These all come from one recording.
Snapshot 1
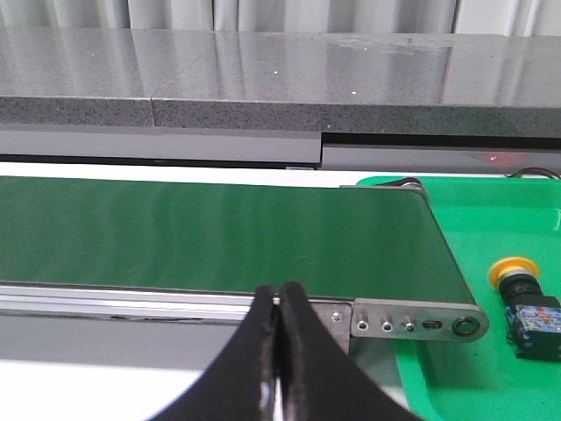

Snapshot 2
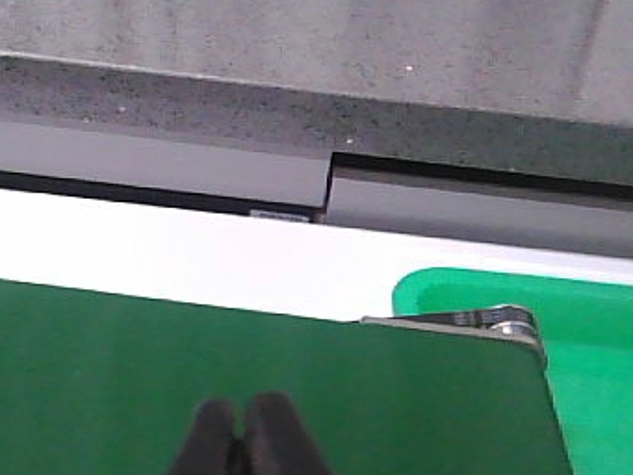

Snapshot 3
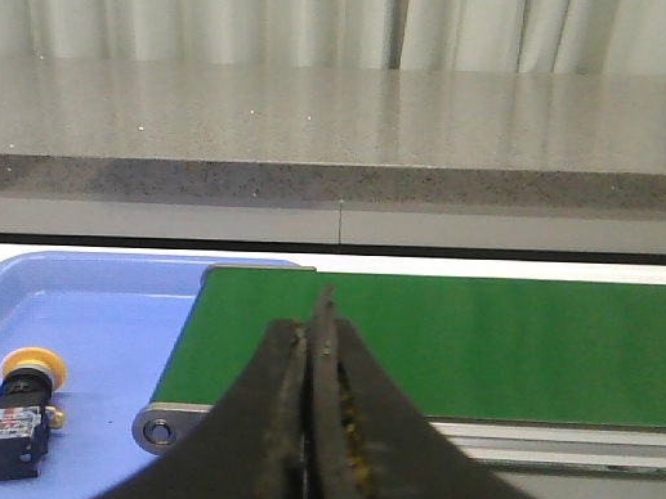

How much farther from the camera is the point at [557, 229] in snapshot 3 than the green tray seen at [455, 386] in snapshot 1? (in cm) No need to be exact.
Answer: 33 cm.
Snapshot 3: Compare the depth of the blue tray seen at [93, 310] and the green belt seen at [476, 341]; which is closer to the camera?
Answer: The green belt.
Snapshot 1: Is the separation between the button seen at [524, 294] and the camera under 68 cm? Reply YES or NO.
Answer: YES.
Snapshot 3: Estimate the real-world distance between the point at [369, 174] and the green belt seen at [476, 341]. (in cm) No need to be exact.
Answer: 26 cm.
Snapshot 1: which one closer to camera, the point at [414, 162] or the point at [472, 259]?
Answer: The point at [472, 259].
